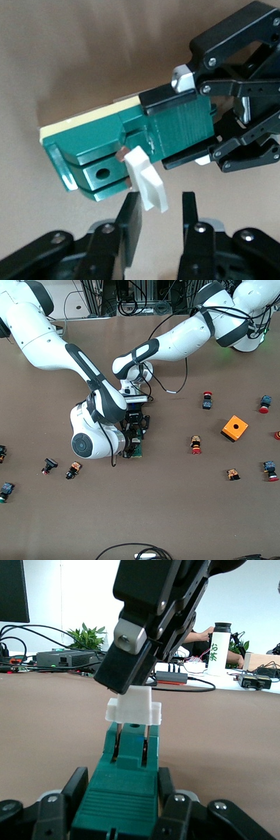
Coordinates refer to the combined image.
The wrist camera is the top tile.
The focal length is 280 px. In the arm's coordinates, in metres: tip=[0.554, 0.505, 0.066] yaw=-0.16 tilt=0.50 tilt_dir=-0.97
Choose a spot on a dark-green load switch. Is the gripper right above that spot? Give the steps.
Dark-green load switch: at (138, 138)
Where the gripper would land: (132, 143)
Gap right in the picture ≈ -0.001 m
Gap up in the picture ≈ 0.024 m
Picture right, in the arm's axes = (cos(yaw), sin(yaw)) = (cos(-0.16), sin(-0.16)) = (0.987, -0.159)
Picture up, in the arm's axes = (-sin(yaw), cos(yaw)) = (0.159, 0.987)
Move = gap right × picture right + gap up × picture up = -0.001 × (0.987, -0.159) + 0.024 × (0.159, 0.987) = (0.003, 0.024) m
Goal = tip + move = (0.554, 0.505) + (0.003, 0.024) = (0.557, 0.529) m
Distance to move = √(0.003² + 0.024²) = 0.024 m
Lined up (within 0.02 m)? 0.024 ≥ 0.02, so no
